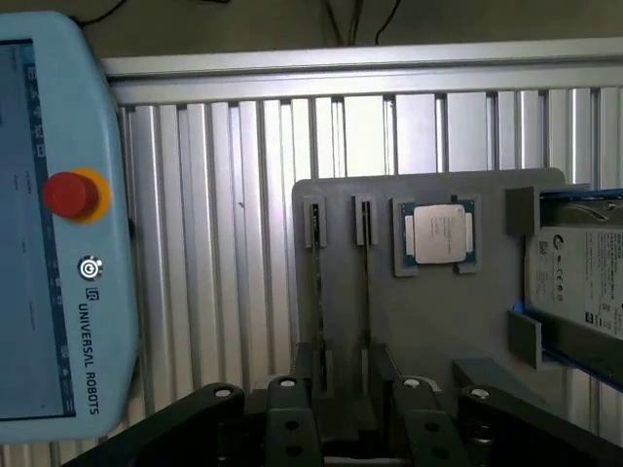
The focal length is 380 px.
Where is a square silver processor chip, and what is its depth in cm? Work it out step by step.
Pixel: (440, 224)
Endpoints: (439, 205), (441, 263)
Size in pixels = sqrt((441 - 439)^2 + (263 - 205)^2) = 58 px
True size ≈ 4.2 cm
Distance from the camera = focal length * true size / size in pixels = 380 * 4.2 / 58 = 27.5 cm
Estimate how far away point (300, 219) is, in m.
0.29
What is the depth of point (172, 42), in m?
1.13
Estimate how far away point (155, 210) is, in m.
0.30
